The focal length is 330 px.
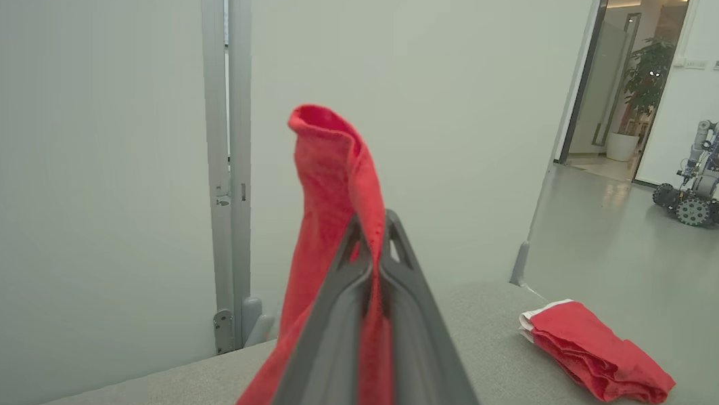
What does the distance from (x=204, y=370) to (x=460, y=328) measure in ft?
1.109

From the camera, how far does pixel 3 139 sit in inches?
14.95

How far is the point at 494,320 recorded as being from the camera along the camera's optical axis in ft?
1.654

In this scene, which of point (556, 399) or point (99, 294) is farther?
point (99, 294)

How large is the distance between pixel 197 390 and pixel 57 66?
40.8cm

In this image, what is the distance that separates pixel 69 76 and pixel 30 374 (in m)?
0.439

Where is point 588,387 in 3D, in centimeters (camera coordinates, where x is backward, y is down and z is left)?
(-36.8, 21.5, -26.5)

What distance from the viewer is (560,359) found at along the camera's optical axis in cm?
41.2

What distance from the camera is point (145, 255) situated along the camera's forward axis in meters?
0.505

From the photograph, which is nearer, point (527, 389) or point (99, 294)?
point (527, 389)

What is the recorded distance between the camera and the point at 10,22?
34.1 cm

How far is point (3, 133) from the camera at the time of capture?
378mm

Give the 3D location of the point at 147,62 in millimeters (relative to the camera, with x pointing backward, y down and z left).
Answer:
(-427, -183, 277)

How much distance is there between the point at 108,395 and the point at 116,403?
15 millimetres

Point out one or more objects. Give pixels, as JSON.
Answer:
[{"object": "red cloth", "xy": [336, 193]}]

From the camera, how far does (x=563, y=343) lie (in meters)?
0.408

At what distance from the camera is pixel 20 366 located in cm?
46.2
